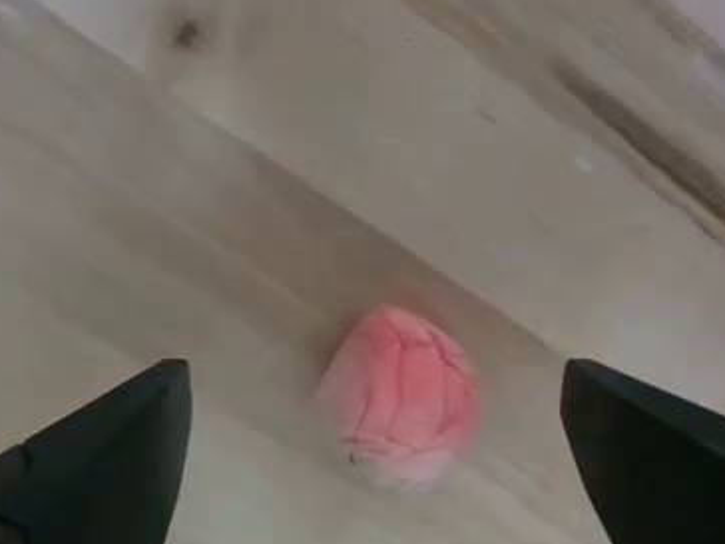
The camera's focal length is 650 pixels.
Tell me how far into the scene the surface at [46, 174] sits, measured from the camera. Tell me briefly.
The depth is 0.110 m.

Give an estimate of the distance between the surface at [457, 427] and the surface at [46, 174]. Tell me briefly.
Somewhere around 0.087 m.

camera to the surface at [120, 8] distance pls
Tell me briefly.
0.104 m or so.

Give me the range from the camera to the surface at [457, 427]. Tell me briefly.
Looks like 0.124 m.

